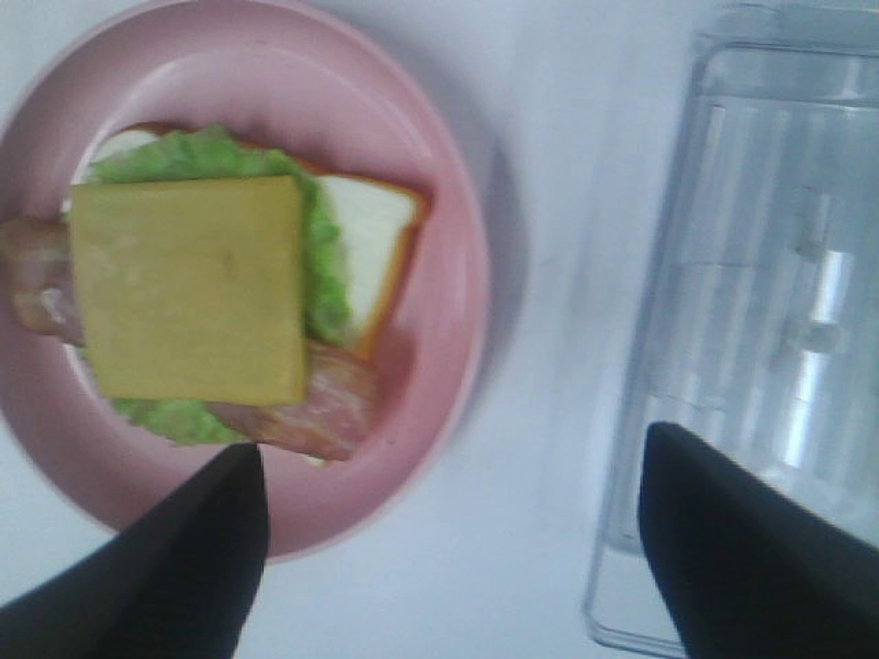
Should the jaws be shifted right to match up with the plate at (x=279, y=72)? Return a boolean.
false

Should the jaws be shifted right to match up with the cheese at (x=187, y=268)? Return a boolean.
false

gripper pushed 7.6 cm where it points... still short of the cheese at (x=187, y=268)? Return a boolean.
true

Does the TCP fall short of the plate at (x=279, y=72) after 9.7 cm along its heading? Return a boolean.
true

